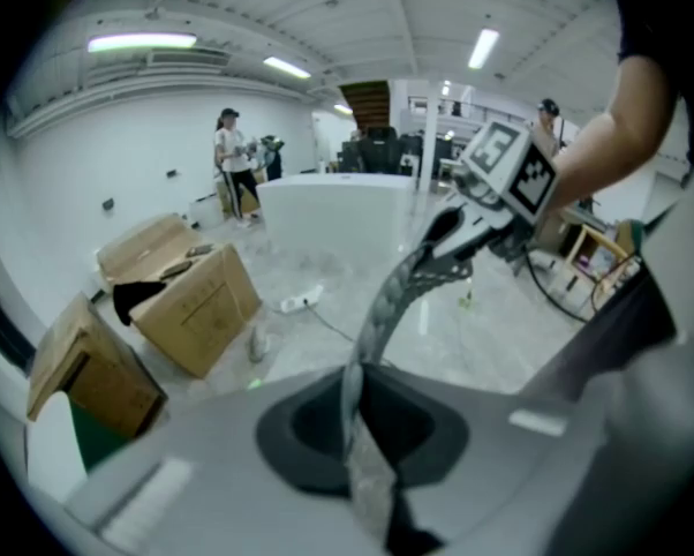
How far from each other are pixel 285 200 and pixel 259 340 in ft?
4.002

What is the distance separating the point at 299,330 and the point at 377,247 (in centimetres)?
88.8

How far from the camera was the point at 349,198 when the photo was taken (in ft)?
4.032

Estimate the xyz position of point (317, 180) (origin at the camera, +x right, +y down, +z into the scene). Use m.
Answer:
(-0.264, -0.861, 1.414)

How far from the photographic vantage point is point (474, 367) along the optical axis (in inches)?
25.80

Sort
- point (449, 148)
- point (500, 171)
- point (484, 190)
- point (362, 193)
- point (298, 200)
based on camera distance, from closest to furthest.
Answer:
1. point (500, 171)
2. point (484, 190)
3. point (362, 193)
4. point (298, 200)
5. point (449, 148)

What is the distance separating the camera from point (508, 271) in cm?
119.6

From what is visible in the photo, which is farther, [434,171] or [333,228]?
[434,171]

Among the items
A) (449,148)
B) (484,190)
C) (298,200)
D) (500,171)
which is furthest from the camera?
(449,148)

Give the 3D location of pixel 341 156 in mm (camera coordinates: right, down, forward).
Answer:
(-133, -2679, 3380)

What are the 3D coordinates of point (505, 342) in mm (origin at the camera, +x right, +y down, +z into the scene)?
(875, 357, 721)

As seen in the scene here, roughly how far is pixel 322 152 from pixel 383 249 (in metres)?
5.073

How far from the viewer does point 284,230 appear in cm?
164.4

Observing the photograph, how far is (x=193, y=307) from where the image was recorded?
0.598 metres

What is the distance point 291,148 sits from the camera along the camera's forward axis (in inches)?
151.66

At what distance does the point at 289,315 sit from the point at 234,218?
100.03 inches

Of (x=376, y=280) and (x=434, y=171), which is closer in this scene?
(x=376, y=280)

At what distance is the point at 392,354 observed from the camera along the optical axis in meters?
0.759

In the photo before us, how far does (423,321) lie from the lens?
35.20 inches

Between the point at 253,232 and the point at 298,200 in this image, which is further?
the point at 253,232

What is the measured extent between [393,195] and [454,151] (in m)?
3.504

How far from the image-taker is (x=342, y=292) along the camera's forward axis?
43.33 inches

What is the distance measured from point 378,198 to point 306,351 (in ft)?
3.503
